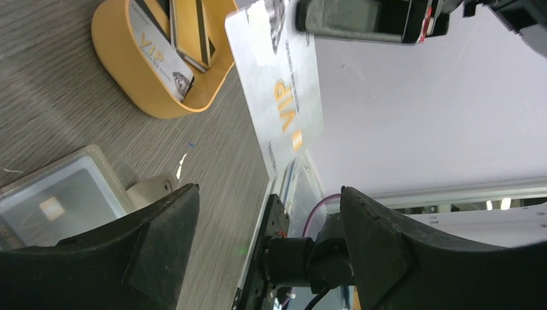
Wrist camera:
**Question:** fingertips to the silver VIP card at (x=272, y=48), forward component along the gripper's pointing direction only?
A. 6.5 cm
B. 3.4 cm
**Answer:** B. 3.4 cm

